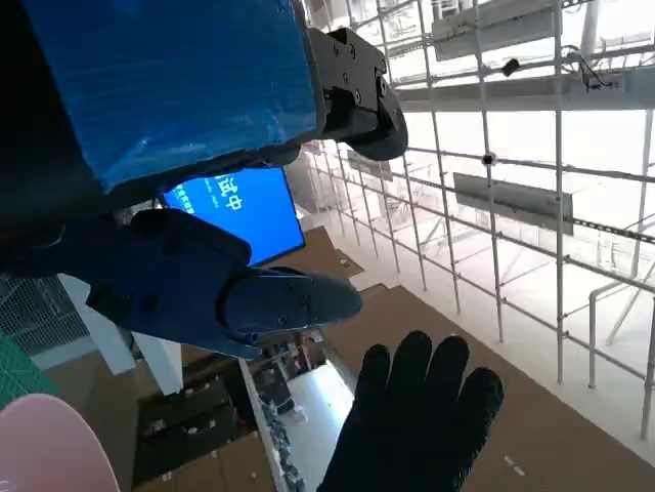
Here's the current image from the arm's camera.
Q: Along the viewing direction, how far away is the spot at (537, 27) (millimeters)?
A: 2282 mm
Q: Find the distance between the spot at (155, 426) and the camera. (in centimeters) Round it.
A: 260 cm
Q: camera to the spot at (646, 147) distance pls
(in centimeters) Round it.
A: 216 cm
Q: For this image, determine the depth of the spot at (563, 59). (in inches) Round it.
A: 86 in
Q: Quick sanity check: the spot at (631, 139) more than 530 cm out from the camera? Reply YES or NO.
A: NO
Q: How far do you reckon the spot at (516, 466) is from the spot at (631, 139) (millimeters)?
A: 1883 mm
